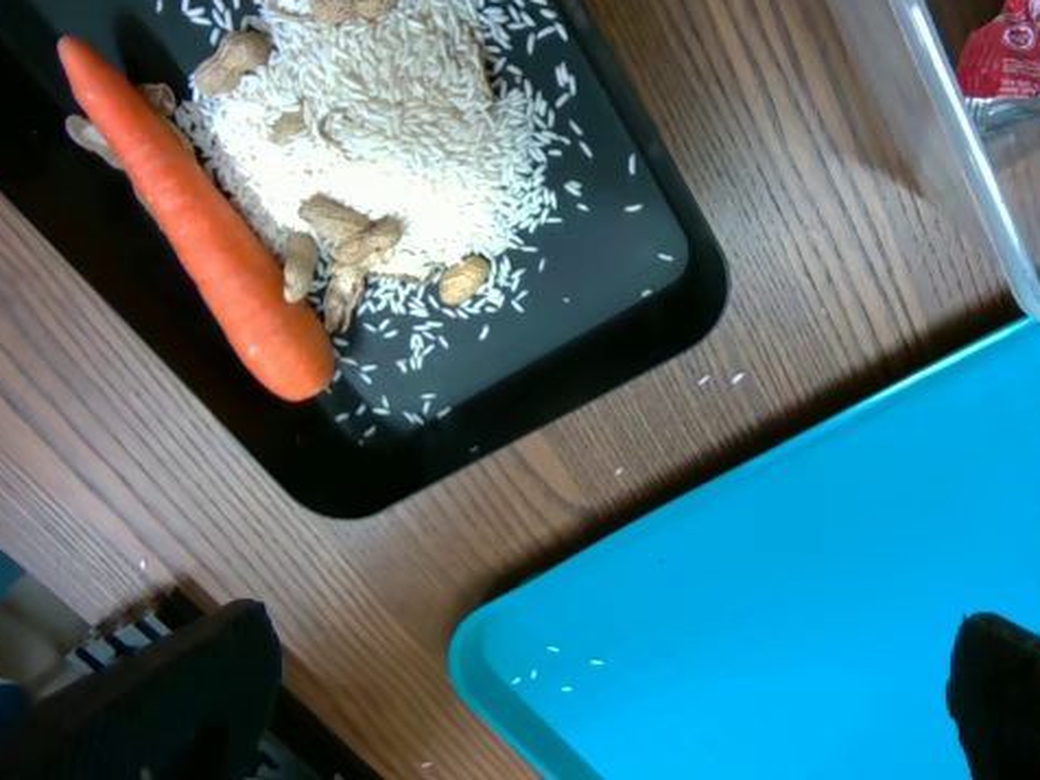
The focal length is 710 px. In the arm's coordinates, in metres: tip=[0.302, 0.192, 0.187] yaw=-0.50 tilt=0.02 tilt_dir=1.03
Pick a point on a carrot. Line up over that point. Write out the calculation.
Carrot: pixel (276, 335)
Spot straight below the gripper: (615, 260)
Error right in the image: about -0.122 m
Error up in the image: about -0.022 m
Image right, in the arm's axes = (cos(yaw), sin(yaw)) = (cos(-0.50), sin(-0.50)) = (0.878, -0.479)
Image up, in the arm's axes = (-sin(yaw), cos(yaw)) = (0.479, 0.878)
Move = error right * image right + error up * image up = -0.122 * (0.878, -0.479) + (-0.022) * (0.479, 0.878) = (-0.118, 0.039) m
New position = tip + move = (0.302, 0.192) + (-0.118, 0.039) = (0.184, 0.231) m
Distance to move = sqrt((-0.118)^2 + 0.039^2) = 0.124 m
Lined up to begin with (within 0.02 m)? 0.124 >= 0.02, so no
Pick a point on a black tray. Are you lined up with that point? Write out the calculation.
Black tray: pixel (621, 306)
Spot straight below the gripper: (615, 260)
Error right in the image: about 0.002 m
Error up in the image: about -0.019 m
Image right, in the arm's axes = (cos(yaw), sin(yaw)) = (cos(-0.50), sin(-0.50)) = (0.878, -0.479)
Image up, in the arm's axes = (-sin(yaw), cos(yaw)) = (0.479, 0.878)
Move = error right * image right + error up * image up = 0.002 * (0.878, -0.479) + (-0.019) * (0.479, 0.878) = (-0.007, -0.018) m
New position = tip + move = (0.302, 0.192) + (-0.007, -0.018) = (0.295, 0.174) m
Distance to move = sqrt((-0.007)^2 + (-0.018)^2) = 0.019 m
Lined up (within 0.02 m)? 0.019 < 0.02, so yes
